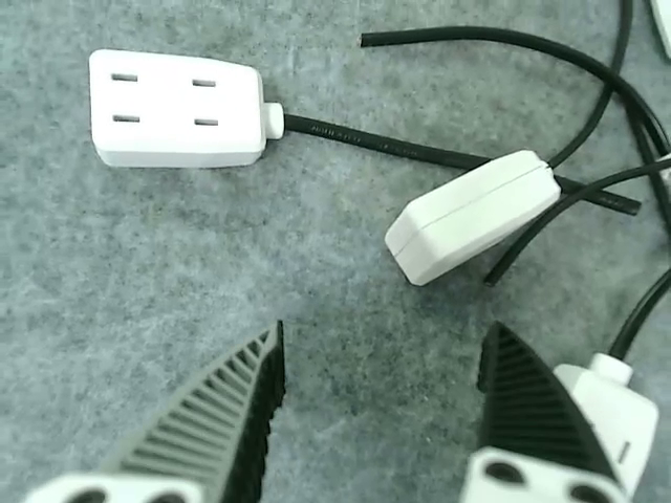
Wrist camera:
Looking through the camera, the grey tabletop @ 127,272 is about 15.1 centimeters away.
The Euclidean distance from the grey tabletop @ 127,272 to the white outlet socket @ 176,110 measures 5.3 centimeters.
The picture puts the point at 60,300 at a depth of 14.8 centimeters.
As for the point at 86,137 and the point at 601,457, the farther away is the point at 86,137.
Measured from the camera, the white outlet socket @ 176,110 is 13.8 centimeters away.
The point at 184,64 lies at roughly 14.1 centimeters from the camera.
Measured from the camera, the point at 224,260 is 15.5 centimeters away.
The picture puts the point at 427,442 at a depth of 15.5 centimeters.
